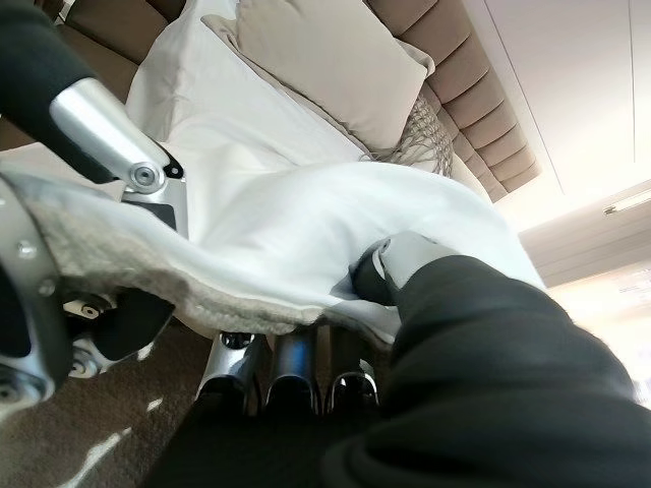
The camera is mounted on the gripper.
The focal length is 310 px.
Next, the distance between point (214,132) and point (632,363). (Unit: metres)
3.24 m
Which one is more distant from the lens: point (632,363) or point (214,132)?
Point (632,363)
